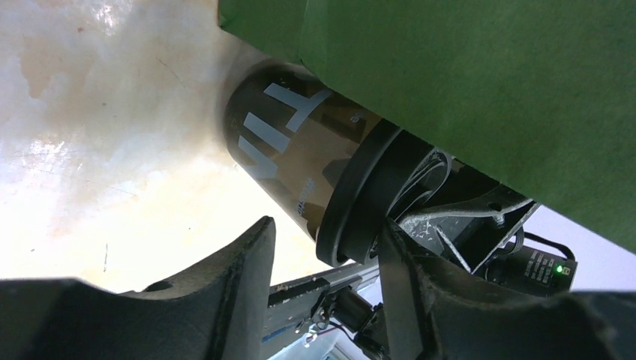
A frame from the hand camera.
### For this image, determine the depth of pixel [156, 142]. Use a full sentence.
Along the camera's viewing axis, pixel [156, 142] is 15.4cm out.

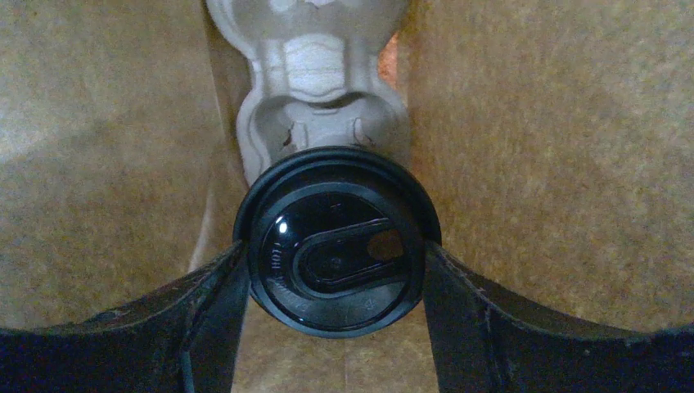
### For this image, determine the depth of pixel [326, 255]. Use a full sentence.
Along the camera's viewing axis, pixel [326, 255] is 13.5cm out.

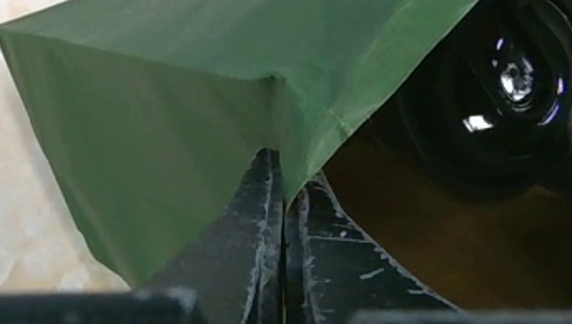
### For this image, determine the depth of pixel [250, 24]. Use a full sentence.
Along the camera's viewing axis, pixel [250, 24] is 15.7cm out.

